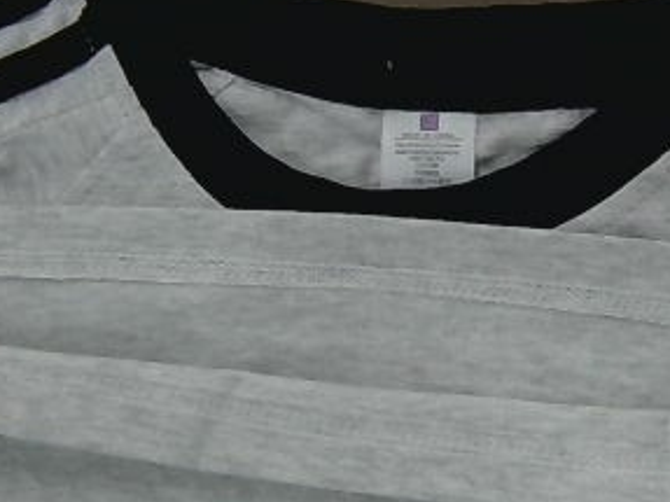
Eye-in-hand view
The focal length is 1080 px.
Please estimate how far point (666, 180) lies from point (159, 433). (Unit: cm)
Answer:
Approx. 15.7 centimeters
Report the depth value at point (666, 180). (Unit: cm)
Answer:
Approx. 28.7 centimeters
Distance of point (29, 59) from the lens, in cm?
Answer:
Approx. 31.5 centimeters
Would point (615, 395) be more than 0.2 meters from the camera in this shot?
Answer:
Yep
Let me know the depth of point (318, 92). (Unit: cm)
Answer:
Approx. 30.3 centimeters
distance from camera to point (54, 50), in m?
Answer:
Approx. 0.314 meters
